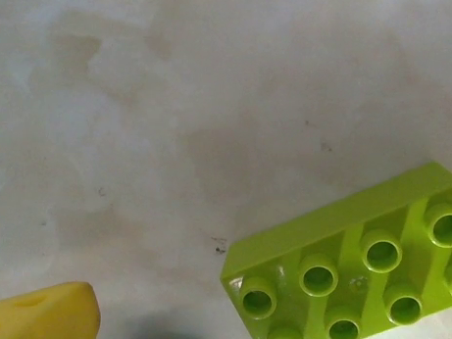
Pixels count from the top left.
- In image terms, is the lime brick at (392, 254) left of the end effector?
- No.
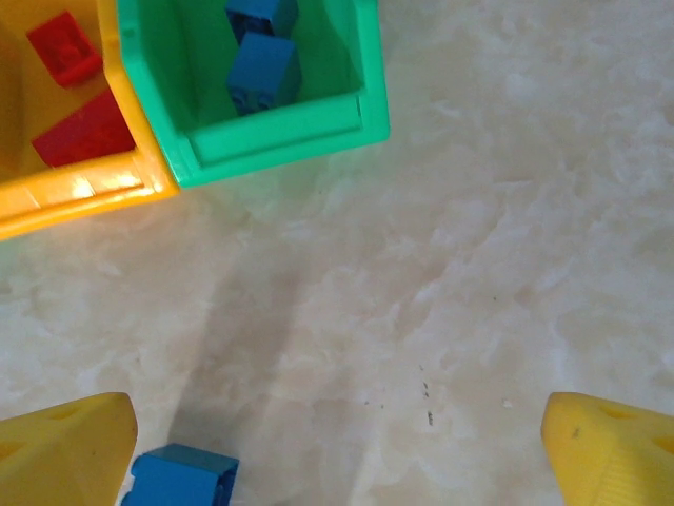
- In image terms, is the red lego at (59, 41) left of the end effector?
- Yes.
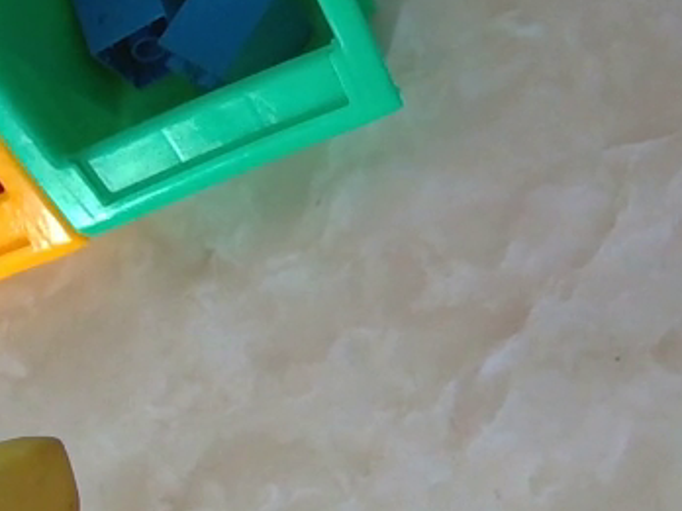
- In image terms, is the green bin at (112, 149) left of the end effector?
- Yes.
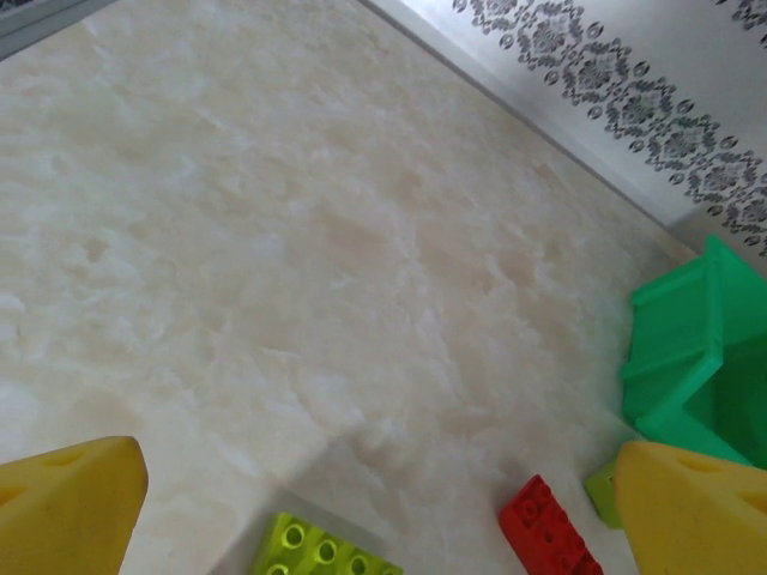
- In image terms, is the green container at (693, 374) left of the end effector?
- No.
